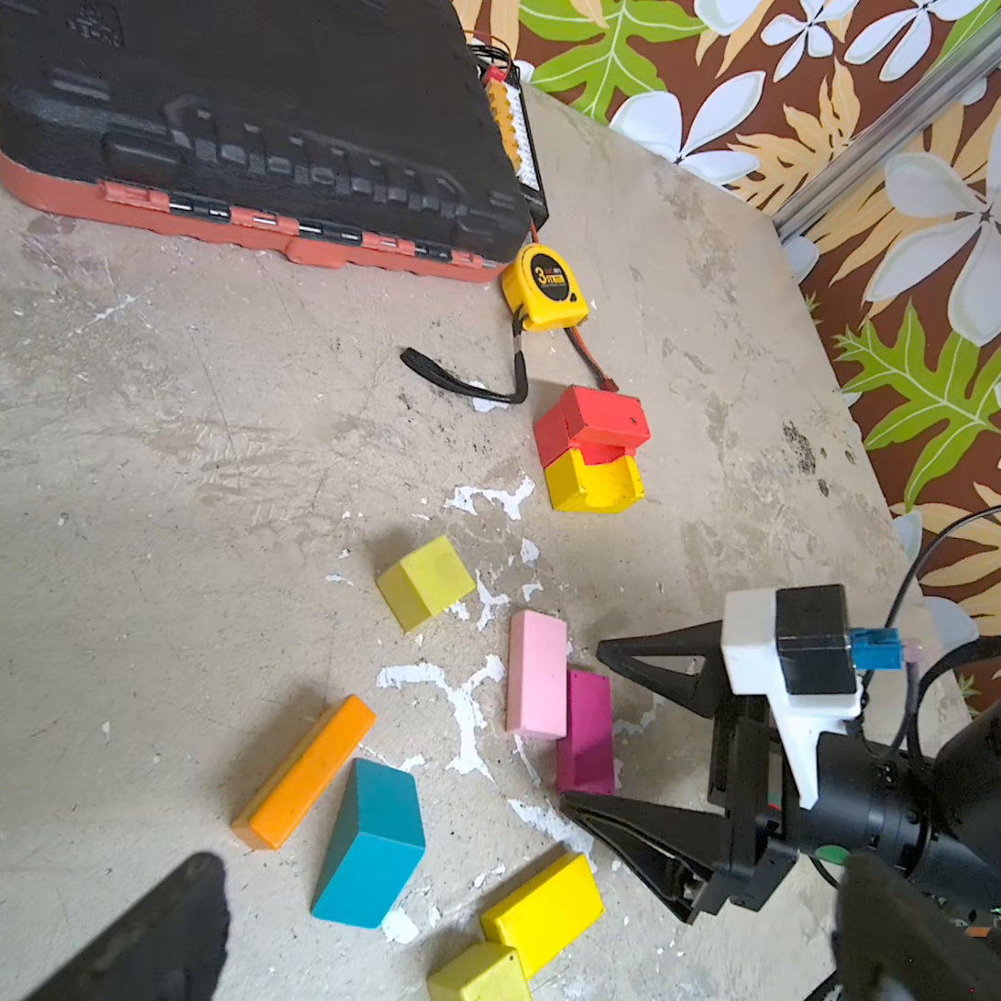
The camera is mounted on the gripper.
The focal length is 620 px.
**Question:** Is the teal block at [373, 850] narrow enough to fit between fingers with a 2 cm opening?
[A] No [B] Yes
**Answer:** [A]

**Question:** When the pink bar at [538, 632] is moved to the orange bar at [312, 765], does it go right or left in the photo?
[A] right [B] left
**Answer:** [B]

**Question:** Taking the teal block at [373, 850] as reference, does the pink bar at [538, 632] lie to the right or left of it in the picture?
[A] left [B] right
**Answer:** [B]

**Question:** On the screen, which way vertically is the teal block at [373, 850] from the pink bar at [538, 632]? Up or down?
[A] down [B] up
**Answer:** [A]

